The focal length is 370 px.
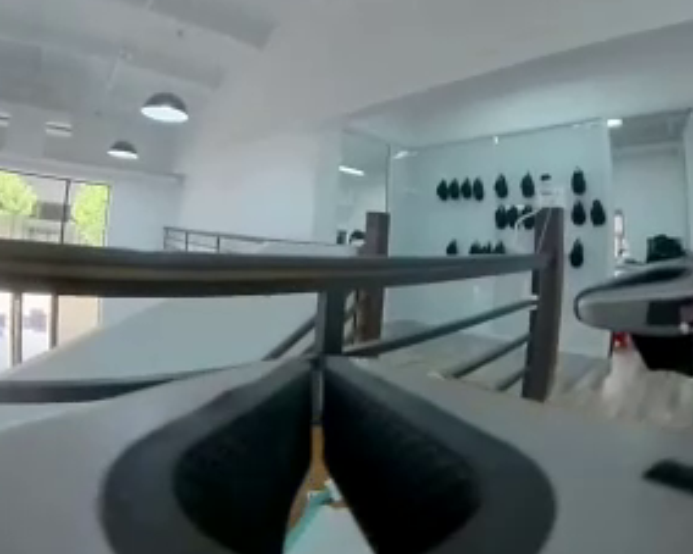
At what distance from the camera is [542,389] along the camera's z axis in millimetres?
1998

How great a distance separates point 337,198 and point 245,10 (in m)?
2.617

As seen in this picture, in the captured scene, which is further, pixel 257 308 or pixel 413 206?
pixel 413 206

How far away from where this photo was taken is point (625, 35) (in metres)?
1.450

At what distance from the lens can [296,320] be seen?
8.723 ft

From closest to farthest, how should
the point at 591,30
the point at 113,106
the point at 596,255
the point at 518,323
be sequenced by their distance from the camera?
the point at 591,30 < the point at 596,255 < the point at 518,323 < the point at 113,106

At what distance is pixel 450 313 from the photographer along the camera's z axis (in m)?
4.623

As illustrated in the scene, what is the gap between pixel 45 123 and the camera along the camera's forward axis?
4164mm

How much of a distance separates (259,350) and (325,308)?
1.724m

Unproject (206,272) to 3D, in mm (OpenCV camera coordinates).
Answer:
(-239, -2, 610)

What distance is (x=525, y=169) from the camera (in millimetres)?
3861

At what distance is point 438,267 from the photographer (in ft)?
3.631

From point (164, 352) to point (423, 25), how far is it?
2.925 m

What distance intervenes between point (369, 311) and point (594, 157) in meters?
2.777

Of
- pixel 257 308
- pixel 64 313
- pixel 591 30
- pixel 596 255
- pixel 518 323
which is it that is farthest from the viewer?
pixel 64 313

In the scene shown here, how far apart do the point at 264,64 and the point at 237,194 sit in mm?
1844

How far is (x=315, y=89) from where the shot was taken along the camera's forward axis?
11.082ft

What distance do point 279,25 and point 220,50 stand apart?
3.160 ft

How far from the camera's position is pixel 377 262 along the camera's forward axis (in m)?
0.928

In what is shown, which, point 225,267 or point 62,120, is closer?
point 225,267

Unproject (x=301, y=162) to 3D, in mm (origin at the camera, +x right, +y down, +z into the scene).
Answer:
(-493, -1255, 3875)

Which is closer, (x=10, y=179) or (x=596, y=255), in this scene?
(x=596, y=255)

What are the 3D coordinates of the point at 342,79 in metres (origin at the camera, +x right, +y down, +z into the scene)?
(-0.010, -1.841, 3.097)
